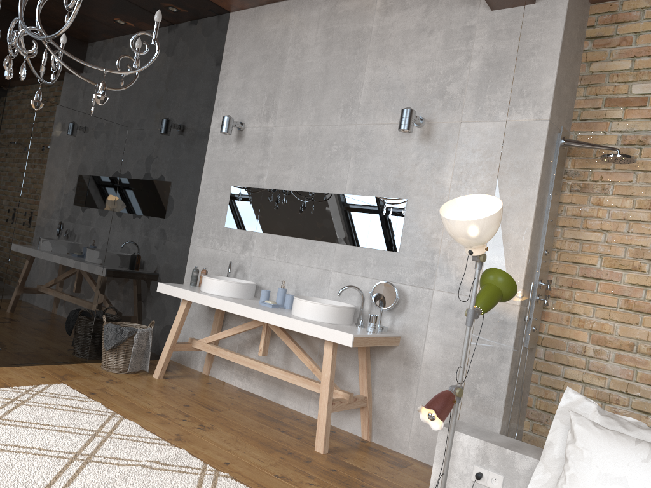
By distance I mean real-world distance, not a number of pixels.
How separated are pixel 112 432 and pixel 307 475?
3.75ft

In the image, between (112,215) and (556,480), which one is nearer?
(556,480)

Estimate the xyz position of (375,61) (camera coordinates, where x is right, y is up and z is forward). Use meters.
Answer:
(0.38, 1.38, 4.25)

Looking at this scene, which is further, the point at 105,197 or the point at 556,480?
the point at 105,197

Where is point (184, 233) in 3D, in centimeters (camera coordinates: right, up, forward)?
(-132, 10, 529)

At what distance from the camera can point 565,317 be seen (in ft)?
8.52

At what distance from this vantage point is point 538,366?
2.65m

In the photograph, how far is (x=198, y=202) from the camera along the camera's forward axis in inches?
211

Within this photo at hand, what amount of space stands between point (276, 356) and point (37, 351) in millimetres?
1842

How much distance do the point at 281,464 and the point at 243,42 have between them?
12.3ft

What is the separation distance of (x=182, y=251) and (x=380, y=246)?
7.07 ft

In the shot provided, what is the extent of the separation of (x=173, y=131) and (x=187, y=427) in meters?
2.70

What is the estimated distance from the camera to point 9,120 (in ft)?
13.2

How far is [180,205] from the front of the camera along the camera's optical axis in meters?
5.23

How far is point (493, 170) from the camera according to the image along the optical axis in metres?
3.57

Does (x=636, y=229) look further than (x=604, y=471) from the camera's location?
Yes

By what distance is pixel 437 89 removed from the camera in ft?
12.8

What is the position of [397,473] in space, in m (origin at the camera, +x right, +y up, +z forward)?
(0.42, -1.36, 3.34)

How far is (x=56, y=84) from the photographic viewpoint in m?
4.24

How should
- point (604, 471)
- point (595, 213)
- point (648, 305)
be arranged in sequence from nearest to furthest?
point (604, 471) < point (648, 305) < point (595, 213)

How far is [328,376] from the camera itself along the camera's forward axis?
3.56 meters

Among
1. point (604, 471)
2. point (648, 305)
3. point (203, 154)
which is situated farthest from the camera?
point (203, 154)

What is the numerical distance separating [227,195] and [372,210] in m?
1.61
